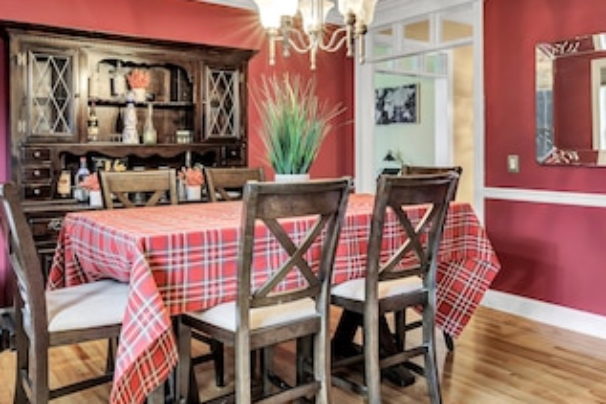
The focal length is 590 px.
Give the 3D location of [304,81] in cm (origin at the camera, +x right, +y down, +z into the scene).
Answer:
(1, -110, 521)

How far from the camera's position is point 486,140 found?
4.33 metres

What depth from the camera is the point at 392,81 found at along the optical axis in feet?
21.4

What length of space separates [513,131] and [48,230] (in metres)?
3.16

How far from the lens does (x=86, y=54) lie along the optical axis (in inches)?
147

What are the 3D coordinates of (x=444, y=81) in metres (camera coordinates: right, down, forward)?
(1.42, -1.23, 5.85)

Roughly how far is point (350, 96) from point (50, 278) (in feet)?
11.5

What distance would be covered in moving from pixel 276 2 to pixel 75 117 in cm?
178

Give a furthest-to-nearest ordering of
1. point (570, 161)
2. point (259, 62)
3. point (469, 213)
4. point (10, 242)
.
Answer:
point (259, 62)
point (570, 161)
point (469, 213)
point (10, 242)

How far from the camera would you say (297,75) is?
5.16m

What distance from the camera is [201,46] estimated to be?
417 centimetres

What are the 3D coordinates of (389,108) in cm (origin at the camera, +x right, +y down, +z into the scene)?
(97, -108, 659)

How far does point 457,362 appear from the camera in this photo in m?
3.22

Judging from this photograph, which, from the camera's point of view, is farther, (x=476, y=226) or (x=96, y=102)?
(x=96, y=102)

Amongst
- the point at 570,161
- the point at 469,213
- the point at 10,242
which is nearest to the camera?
the point at 10,242

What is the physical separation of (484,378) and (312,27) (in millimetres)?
1923

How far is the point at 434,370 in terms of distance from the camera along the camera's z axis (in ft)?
8.21

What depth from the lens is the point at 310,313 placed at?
2.17 meters

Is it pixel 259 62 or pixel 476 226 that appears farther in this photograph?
pixel 259 62

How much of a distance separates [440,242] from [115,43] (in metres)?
2.54

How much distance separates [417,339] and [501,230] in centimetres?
121

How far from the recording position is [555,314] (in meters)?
3.95

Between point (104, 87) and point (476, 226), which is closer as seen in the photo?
point (476, 226)
